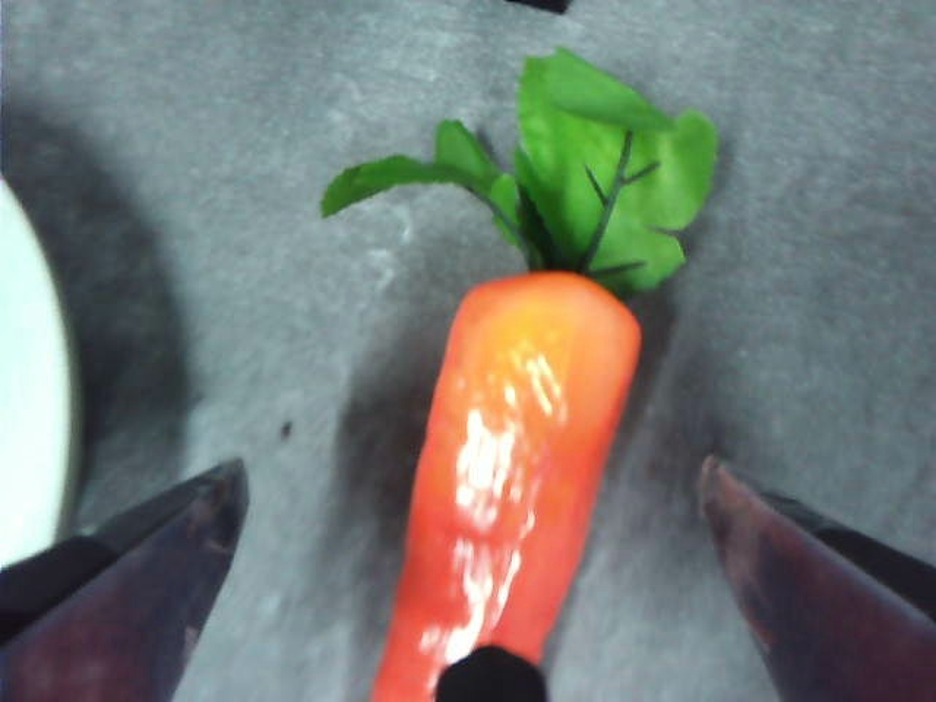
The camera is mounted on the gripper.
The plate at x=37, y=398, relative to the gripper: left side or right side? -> left
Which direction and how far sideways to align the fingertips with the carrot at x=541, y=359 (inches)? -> right by 0.5 in
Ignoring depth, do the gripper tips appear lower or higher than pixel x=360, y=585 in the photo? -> higher
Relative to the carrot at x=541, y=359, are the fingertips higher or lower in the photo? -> lower
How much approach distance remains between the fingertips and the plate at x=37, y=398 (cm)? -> 2.7 cm
